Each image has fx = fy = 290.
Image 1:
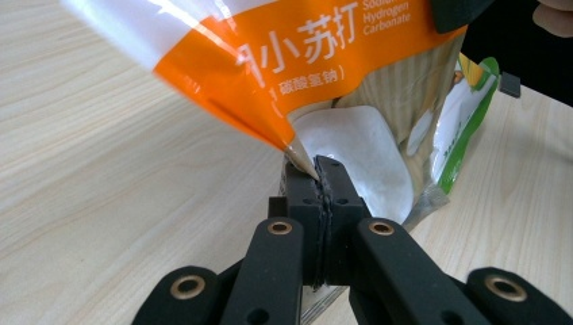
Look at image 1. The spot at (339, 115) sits 11 cm from the camera.
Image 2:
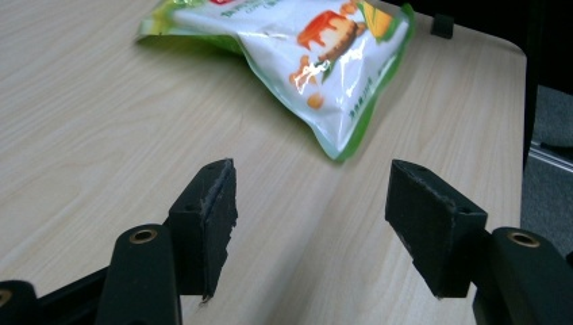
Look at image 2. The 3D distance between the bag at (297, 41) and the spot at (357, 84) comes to 5 cm.
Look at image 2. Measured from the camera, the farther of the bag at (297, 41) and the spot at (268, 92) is the spot at (268, 92).
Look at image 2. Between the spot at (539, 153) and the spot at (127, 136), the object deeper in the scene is the spot at (539, 153).
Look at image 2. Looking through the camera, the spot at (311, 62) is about 19 cm away.
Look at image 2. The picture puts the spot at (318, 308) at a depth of 14 cm.
